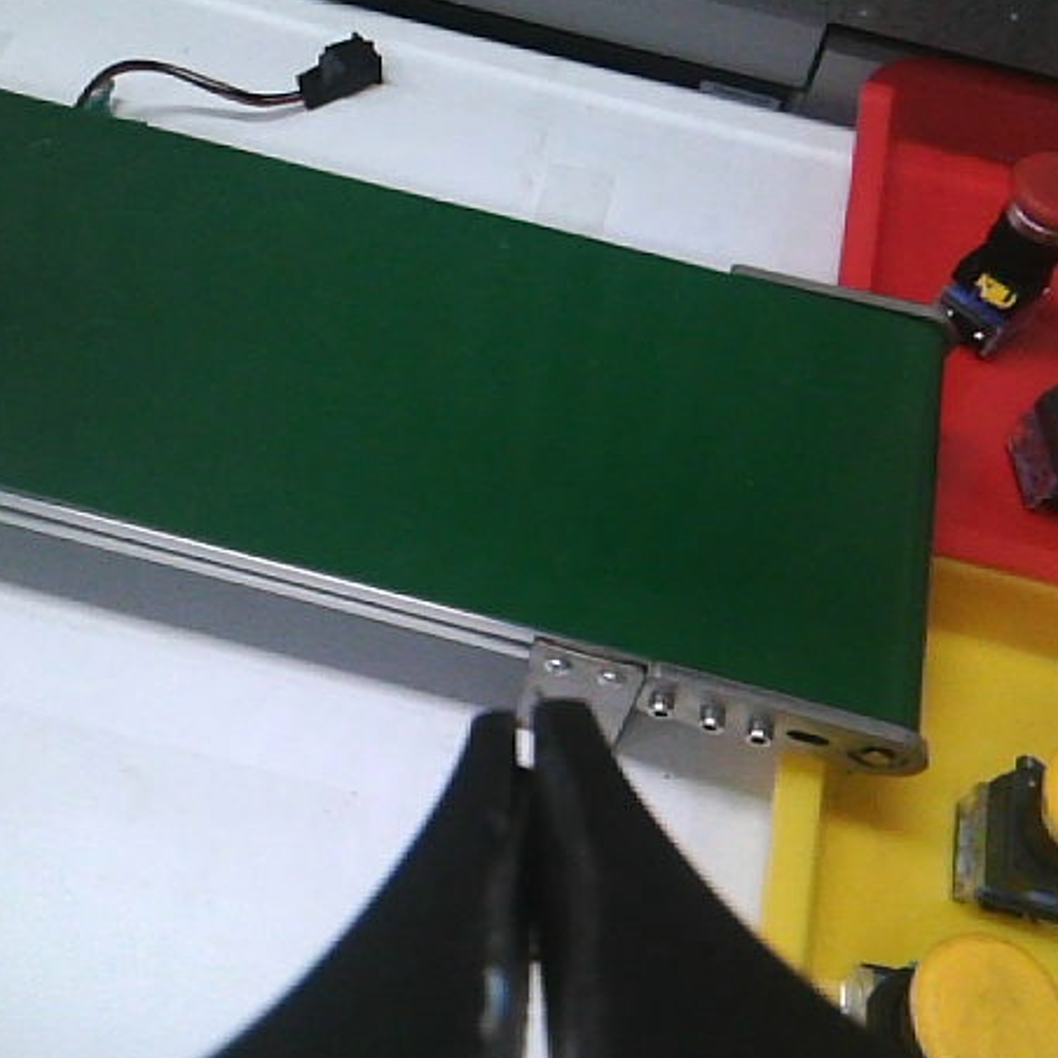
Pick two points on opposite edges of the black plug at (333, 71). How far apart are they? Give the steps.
True span: about 3.9 cm
Edges: (299, 86), (377, 54)
Apparent span = sqrt((377 - 299)^2 + (86 - 54)^2) = 84 px
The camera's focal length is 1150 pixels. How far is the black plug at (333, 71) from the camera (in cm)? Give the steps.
Distance from the camera = focal length * true span / apparent span = 1150 * 3.9 / 84 = 53.4 cm
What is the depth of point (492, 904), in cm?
7.9
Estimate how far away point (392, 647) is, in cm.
39.1
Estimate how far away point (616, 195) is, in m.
0.51
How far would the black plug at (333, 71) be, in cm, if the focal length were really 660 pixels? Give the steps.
Distance from the camera = focal length * true span / apparent span = 660 * 3.9 / 84 = 30.6 cm
